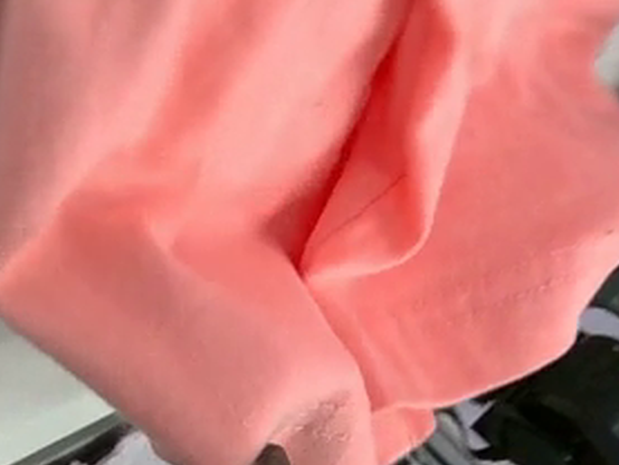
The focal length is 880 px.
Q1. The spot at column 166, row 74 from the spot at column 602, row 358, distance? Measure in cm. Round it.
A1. 40 cm.

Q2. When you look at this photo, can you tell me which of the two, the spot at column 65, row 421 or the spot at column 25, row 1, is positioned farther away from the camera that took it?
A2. The spot at column 65, row 421.

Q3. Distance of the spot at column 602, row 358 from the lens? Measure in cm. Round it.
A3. 48 cm.

